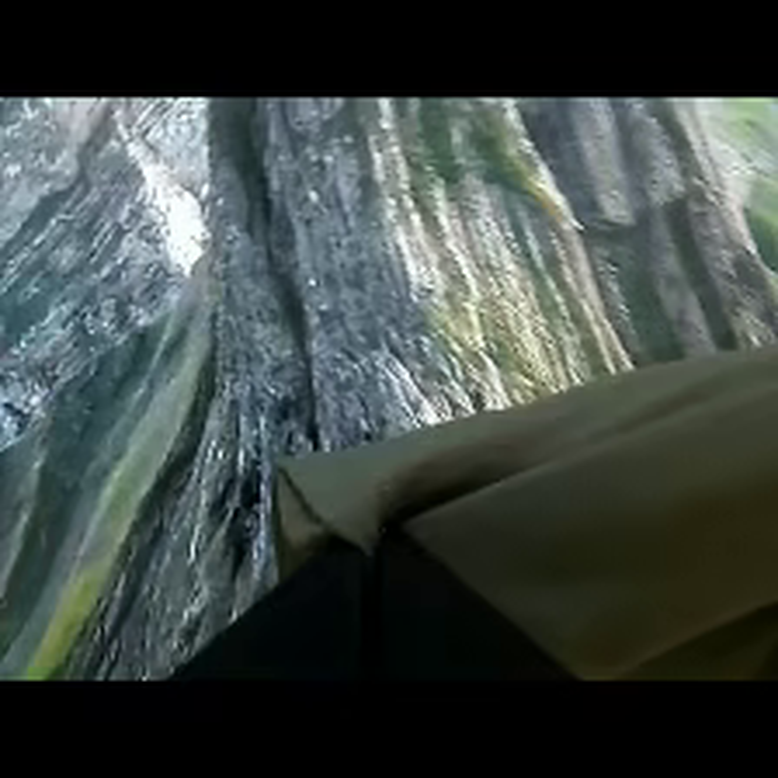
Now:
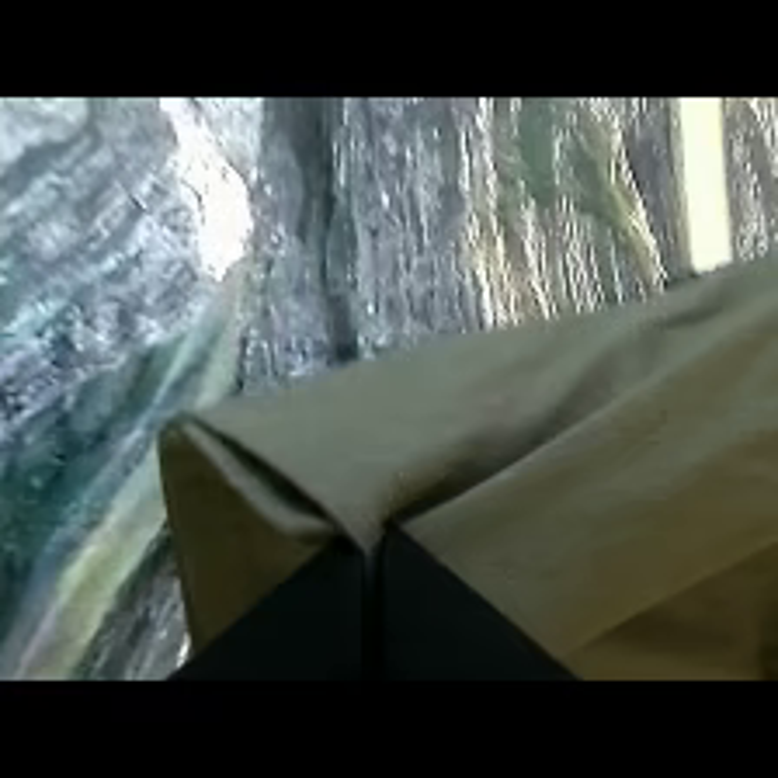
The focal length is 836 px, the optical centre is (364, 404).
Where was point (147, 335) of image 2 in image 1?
[137, 319]
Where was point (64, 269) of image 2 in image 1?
[75, 278]
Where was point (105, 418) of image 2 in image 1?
[118, 380]
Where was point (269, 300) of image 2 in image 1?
[231, 282]
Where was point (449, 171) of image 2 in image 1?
[365, 167]
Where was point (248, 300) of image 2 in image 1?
[213, 285]
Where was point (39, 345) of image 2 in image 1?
[64, 333]
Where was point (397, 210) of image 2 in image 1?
[324, 202]
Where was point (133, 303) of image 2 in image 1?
[125, 298]
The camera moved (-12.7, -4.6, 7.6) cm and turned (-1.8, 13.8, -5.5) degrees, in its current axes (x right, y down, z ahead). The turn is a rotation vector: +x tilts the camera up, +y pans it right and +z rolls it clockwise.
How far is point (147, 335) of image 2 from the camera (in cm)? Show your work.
Same point in image 1: (137, 319)
Lens distortion: small
Without the rotation = (137, 319) rotated by (1.8, -13.8, 5.5) degrees = (-88, 248)
Disparity in x = -88 - 147 = -235 px
Pixels from centre = -88 - 364 = -452 px
Depth = (focal length · move right - pixels from centre · move ahead) / disparity = (836 · (-12.7) - (-452) · 7.6) / (-235) = (-10617.2 - (-3435.2)) / (-235) = -7182 / (-235) = 30.6 cm
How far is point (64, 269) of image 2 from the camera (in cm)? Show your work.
Same point in image 1: (75, 278)
Lens distortion: small
Without the rotation = (75, 278) rotated by (1.8, -13.8, 5.5) degrees = (-161, 192)
Disparity in x = -161 - 64 = -225 px
Pixels from centre = -161 - 364 = -525 px
Depth = (focal length · move right - pixels from centre · move ahead) / disparity = (836 · (-12.7) - (-525) · 7.6) / (-225) = (-10617.2 - (-3990)) / (-225) = -6627.2 / (-225) = 29.5 cm
